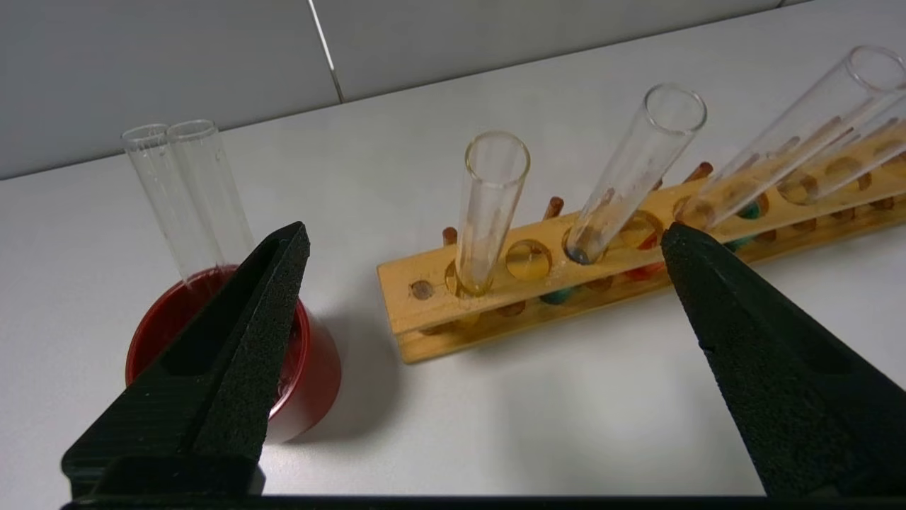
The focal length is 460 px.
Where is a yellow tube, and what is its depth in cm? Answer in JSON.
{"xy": [492, 205], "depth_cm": 14.5}
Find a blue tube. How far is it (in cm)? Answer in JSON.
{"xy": [626, 177], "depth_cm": 15.2}
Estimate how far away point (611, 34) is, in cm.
38.7
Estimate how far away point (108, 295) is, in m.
0.312
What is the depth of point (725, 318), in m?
0.093
